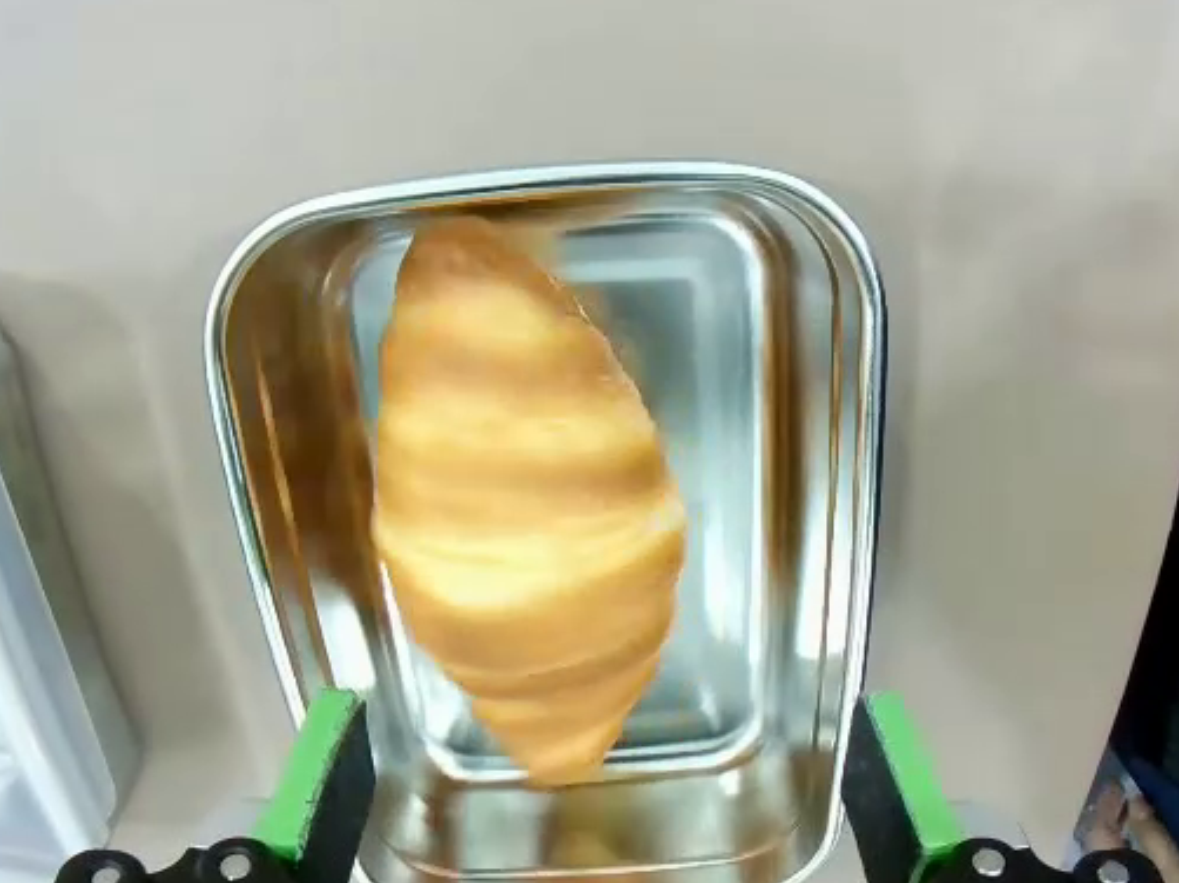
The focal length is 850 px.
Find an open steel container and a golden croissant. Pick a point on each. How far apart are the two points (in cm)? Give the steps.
Open steel container: pixel (816, 360), depth ~ 17.8 cm
Golden croissant: pixel (527, 531), depth ~ 16.8 cm
Difference across the image ~ 7.0 cm
Depth difference = 17.8 - 16.8 = 1.0 cm
Distance = sqrt(difference across the image**2 + depth difference**2) = sqrt(7.0**2 + 1.0**2) = 7.1 cm
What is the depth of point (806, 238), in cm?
16.2
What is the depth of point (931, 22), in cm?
17.6
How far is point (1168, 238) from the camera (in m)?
0.20
